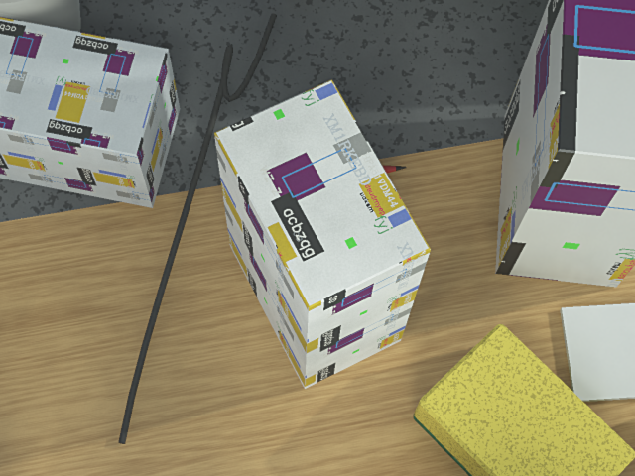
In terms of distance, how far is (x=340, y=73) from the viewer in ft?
2.38

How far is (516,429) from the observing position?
608mm

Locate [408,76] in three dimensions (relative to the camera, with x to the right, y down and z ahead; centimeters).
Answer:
(5.6, -10.0, 72.4)

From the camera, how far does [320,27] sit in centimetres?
73.5

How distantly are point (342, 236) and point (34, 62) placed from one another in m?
0.22

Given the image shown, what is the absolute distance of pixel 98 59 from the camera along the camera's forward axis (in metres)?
0.64

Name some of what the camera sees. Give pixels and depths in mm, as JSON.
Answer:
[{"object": "sponge", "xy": [517, 416], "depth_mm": 610}]

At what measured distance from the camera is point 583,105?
20.78 inches

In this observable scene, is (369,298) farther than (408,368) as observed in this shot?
No

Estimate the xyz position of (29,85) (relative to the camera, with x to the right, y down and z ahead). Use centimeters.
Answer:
(-15.6, -8.2, 63.3)

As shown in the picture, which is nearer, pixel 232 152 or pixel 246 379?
pixel 232 152

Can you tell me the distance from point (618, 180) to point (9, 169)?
0.34 meters

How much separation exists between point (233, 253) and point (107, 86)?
0.12 m

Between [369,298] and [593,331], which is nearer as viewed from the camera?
[369,298]

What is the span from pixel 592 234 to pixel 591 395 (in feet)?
0.33

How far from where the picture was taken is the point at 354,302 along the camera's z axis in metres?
0.54

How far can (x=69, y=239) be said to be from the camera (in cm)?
68.2

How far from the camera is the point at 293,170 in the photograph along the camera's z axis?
1.748 feet
